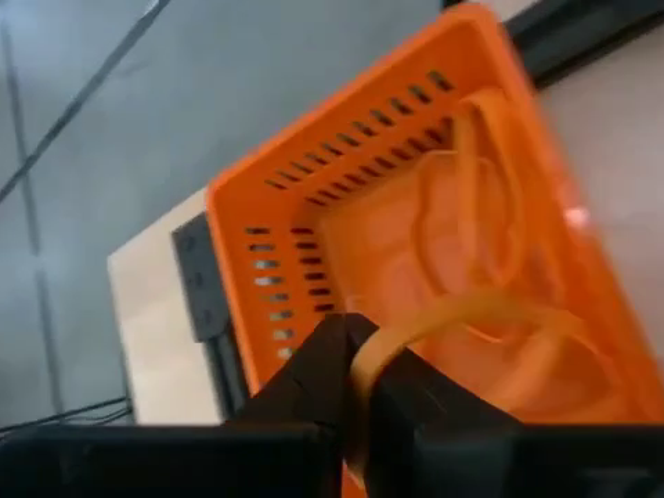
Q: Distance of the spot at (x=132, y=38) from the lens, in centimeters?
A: 177.1 centimeters
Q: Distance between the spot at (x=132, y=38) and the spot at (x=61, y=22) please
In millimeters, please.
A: 714 millimeters
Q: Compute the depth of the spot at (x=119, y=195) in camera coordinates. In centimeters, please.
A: 180.9 centimeters
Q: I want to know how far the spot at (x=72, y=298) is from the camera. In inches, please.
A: 80.0 inches
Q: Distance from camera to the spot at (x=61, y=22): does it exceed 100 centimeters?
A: Yes
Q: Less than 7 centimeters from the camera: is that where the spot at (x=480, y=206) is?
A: No
